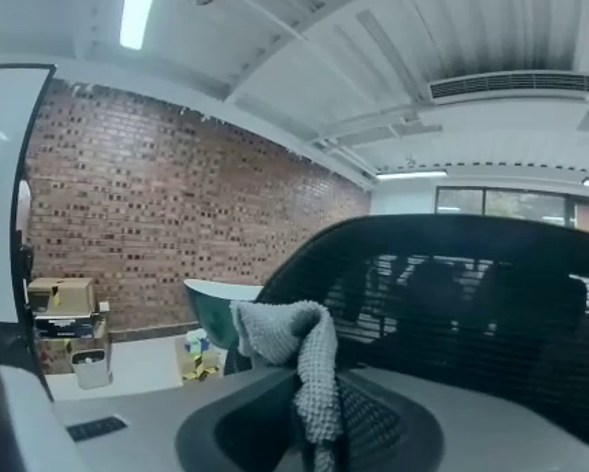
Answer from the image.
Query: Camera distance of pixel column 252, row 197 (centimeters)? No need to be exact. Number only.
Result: 258
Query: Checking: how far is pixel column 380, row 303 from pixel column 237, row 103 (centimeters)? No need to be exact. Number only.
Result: 287
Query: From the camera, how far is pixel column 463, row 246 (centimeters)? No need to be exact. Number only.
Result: 9
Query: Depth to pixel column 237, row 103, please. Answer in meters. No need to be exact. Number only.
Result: 2.32
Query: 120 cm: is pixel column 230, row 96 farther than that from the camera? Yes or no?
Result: yes
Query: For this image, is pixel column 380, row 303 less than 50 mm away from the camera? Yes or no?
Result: no
